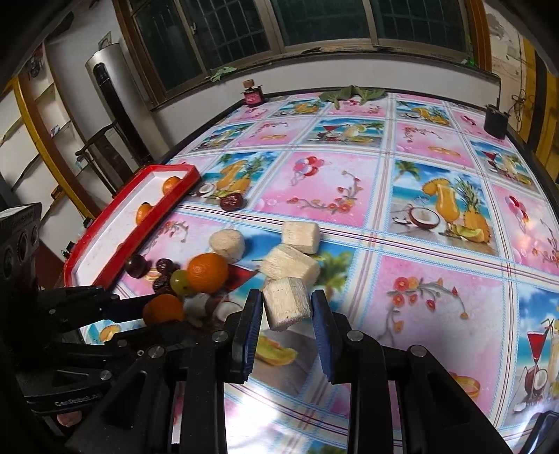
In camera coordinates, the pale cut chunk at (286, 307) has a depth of 4.2 inches.
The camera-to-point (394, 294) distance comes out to 5.6 inches.
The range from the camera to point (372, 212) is 7.7 inches.
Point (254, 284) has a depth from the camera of 7.0 inches.
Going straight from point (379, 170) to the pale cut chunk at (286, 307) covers 8.1 inches.
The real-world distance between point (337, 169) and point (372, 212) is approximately 3.2 inches.
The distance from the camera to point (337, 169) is 9.8 inches.
